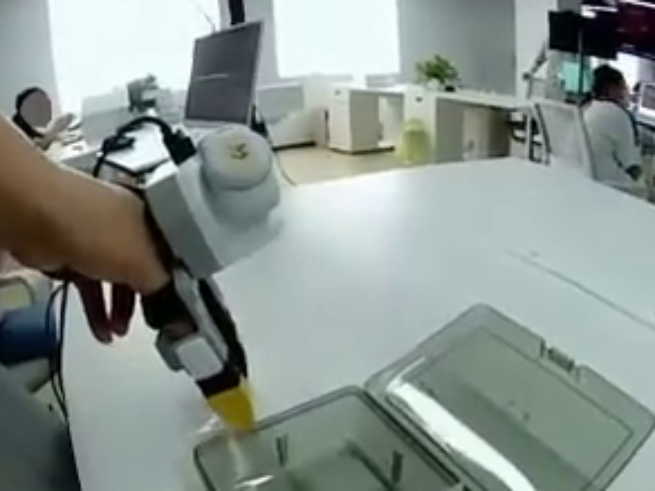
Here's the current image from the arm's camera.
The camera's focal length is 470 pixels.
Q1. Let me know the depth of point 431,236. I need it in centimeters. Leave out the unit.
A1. 69.2

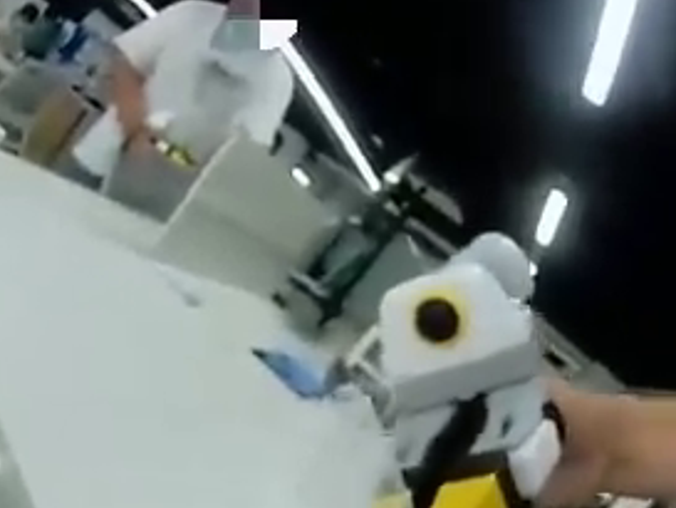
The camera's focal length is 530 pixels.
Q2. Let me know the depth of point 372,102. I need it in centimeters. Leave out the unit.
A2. 508.7

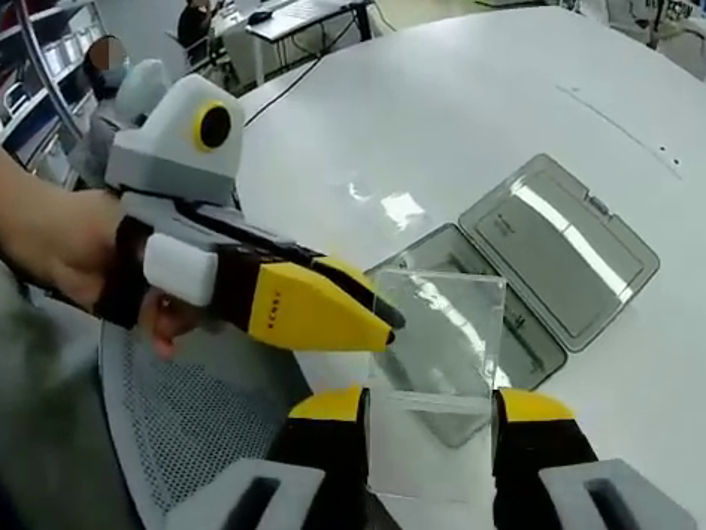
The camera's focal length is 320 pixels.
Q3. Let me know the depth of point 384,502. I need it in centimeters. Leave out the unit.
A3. 21.6

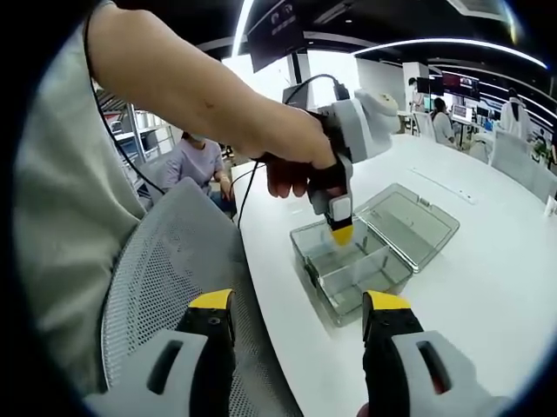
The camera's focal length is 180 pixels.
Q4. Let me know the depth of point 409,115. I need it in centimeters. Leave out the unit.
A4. 273.3

